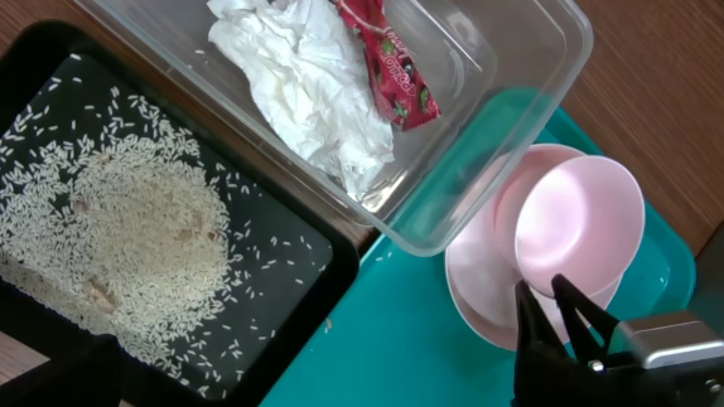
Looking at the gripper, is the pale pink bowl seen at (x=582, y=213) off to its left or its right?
right

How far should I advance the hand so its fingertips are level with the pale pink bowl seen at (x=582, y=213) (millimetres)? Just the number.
251

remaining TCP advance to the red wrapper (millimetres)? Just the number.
224

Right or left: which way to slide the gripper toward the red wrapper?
right

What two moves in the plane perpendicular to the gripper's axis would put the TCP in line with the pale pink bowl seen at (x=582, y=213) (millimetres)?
right: 229, then down: 86

